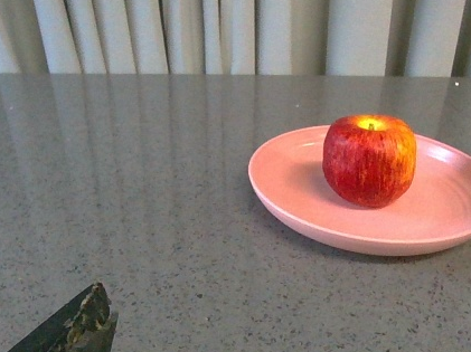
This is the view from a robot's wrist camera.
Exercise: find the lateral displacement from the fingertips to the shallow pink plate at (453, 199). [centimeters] Right by 15.5 cm
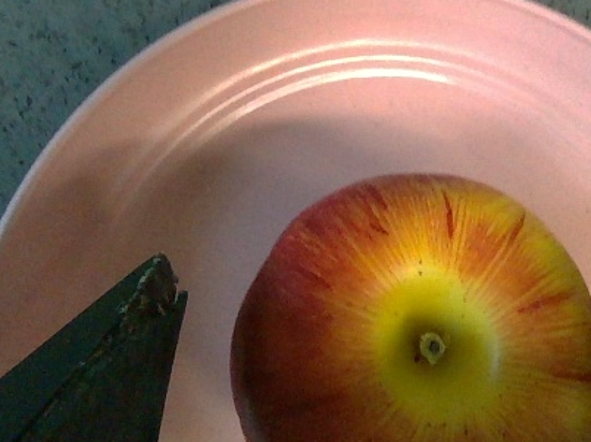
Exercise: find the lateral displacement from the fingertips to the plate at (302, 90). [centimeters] Left by 2.5 cm
